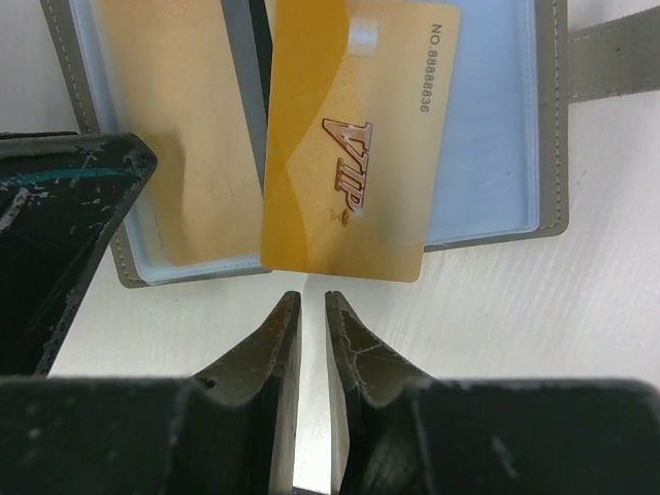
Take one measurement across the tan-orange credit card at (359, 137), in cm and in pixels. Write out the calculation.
Physical size ≈ 5.3 cm
Edge pixels: (268, 131), (440, 144)
Apparent size = sqrt((440 - 268)^2 + (144 - 131)^2) = 172 px
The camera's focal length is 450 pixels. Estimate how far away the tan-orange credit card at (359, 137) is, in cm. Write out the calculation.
Depth = focal length * physical size / apparent size = 450 * 5.3 / 172 = 13.9 cm
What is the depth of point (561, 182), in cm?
14.8
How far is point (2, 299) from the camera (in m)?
0.10
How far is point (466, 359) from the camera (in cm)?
16.8
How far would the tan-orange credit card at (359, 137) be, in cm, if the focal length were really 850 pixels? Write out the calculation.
Depth = focal length * physical size / apparent size = 850 * 5.3 / 172 = 26.2 cm
